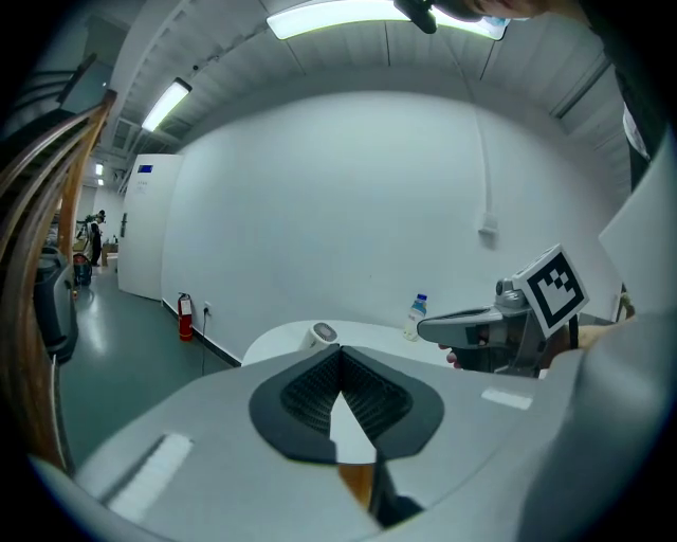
How far is it from the spot at pixel [269, 275] over to the spot at pixel [456, 303] in meters? Digits only. Answer: 1.057
How far is it from the spot at pixel [213, 270] over to the spot at pixel [444, 310] in meters? Digits only. Answer: 1.611
How far is it from the spot at pixel [443, 305] over to the spot at pixel [303, 137] in meters? Digits only. Answer: 1.320
Please tell me the depth of the spot at pixel [456, 303] as seen from the camera. Use meters. Digits only. Answer: 0.676
